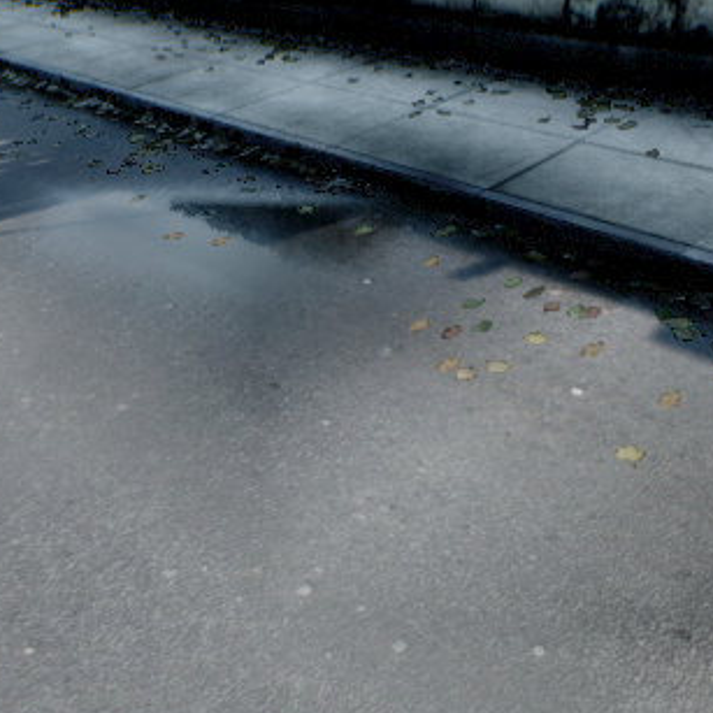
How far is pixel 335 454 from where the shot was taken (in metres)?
4.04

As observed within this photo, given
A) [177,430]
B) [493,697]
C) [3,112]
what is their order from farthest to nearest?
1. [3,112]
2. [177,430]
3. [493,697]

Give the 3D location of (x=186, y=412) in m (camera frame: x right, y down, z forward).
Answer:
(-1.02, 0.36, 4.48)

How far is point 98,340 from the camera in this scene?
5282mm

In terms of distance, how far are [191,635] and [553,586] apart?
1.61 meters

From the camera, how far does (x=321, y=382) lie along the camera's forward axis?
15.2 feet

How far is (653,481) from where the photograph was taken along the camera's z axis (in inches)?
143

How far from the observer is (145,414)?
450cm

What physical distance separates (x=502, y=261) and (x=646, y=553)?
2.93 meters

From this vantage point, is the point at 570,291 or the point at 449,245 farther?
the point at 449,245

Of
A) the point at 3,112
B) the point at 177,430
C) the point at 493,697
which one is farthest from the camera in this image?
the point at 3,112

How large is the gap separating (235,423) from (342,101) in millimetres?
5442

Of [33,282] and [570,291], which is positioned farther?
[33,282]

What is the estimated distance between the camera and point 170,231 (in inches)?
265

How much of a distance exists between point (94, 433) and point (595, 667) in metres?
3.06

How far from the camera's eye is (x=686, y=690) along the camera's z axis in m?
2.68

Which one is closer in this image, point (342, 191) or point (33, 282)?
point (33, 282)

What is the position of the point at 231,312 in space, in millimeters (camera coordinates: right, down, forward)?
(-895, -275, 5440)

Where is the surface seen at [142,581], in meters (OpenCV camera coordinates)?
(-1.00, 1.07, 3.40)

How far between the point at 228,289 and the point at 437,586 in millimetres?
3221

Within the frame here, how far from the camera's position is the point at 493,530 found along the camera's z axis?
346 centimetres

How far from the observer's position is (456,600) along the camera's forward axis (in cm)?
314

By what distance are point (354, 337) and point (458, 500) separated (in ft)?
5.50
